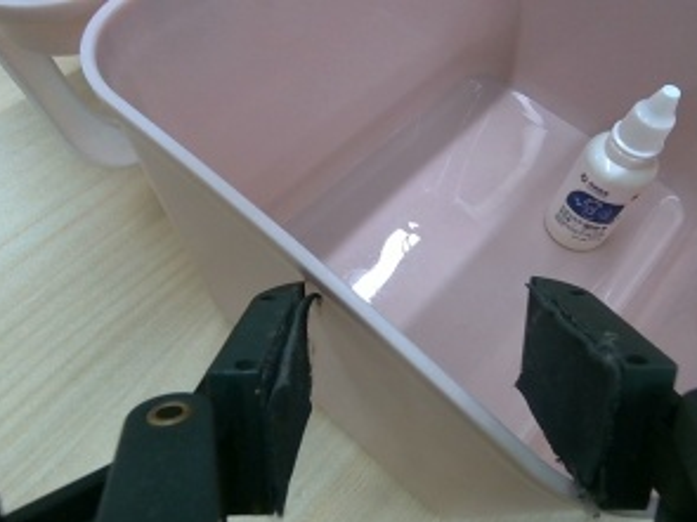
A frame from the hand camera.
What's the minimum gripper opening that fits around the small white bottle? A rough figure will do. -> around 3 cm
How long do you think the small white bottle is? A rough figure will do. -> around 8 cm
